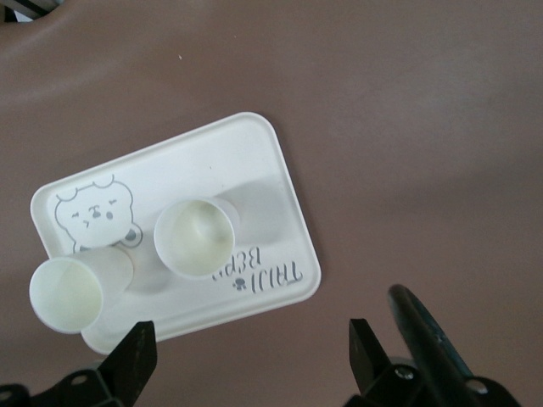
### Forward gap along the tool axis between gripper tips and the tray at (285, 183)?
214 mm

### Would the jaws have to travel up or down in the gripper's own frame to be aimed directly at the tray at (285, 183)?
up

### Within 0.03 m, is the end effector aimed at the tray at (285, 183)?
no

